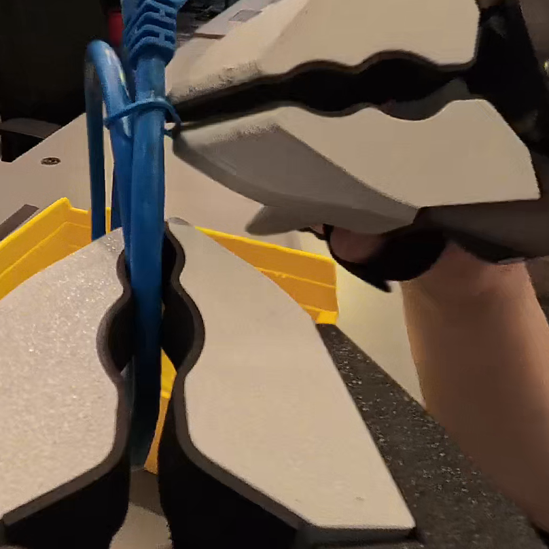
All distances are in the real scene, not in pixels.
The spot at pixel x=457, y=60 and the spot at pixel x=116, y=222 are 9.6 centimetres apart.
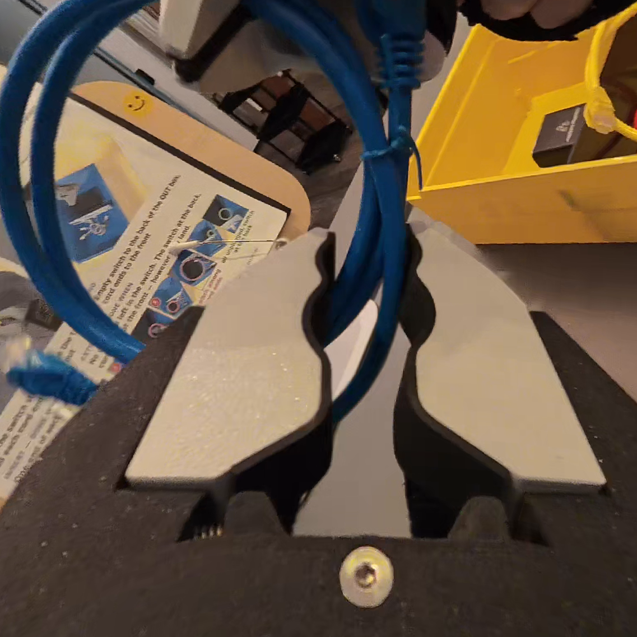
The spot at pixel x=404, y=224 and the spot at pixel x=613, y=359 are 23.7 centimetres apart.
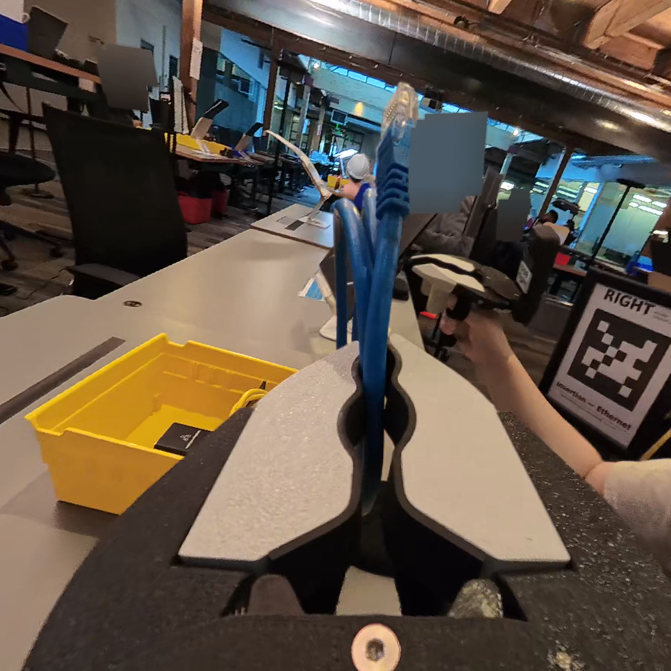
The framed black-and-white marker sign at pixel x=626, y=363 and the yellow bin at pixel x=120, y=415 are 82.3 centimetres apart.
